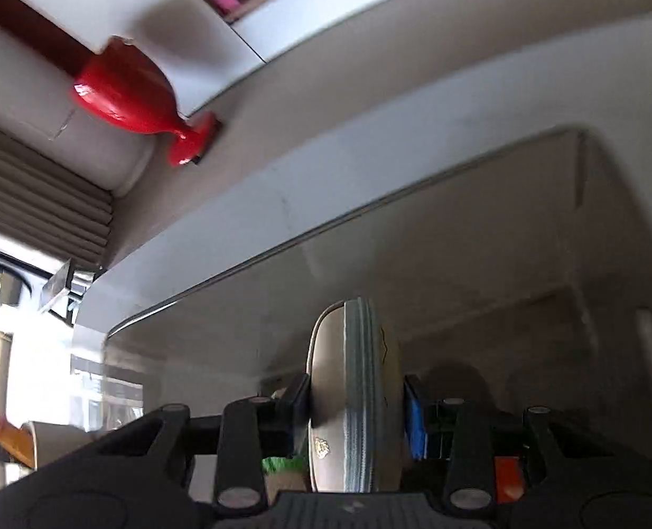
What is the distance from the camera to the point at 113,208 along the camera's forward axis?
1.725 metres

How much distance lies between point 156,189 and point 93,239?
0.394m

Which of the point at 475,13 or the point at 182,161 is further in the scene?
the point at 182,161

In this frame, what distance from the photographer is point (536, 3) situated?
2.973 feet

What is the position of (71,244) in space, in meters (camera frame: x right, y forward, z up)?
(-1.107, 1.455, 0.108)

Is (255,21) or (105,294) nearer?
(105,294)

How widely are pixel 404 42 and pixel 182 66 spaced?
2.922ft

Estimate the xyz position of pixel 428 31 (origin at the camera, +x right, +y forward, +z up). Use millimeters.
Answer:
(309, 1077, 757)

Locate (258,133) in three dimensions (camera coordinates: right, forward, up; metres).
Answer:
(-0.235, 1.286, 0.448)

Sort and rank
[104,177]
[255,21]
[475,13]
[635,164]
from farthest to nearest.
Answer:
[104,177] → [255,21] → [475,13] → [635,164]

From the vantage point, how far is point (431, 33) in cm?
106.3

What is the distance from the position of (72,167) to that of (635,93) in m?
1.969

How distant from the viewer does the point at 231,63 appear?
1.442 meters

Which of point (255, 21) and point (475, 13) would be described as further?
point (255, 21)

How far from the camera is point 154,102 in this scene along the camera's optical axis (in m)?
1.196

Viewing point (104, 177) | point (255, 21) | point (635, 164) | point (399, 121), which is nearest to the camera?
point (635, 164)

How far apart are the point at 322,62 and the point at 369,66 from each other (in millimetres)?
220

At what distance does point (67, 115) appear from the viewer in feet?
4.409

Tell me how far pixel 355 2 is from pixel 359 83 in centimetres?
46.2

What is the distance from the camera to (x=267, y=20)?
1294mm

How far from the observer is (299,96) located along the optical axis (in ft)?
4.108

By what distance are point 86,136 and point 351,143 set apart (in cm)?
153.7

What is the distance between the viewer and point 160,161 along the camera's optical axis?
5.273 ft
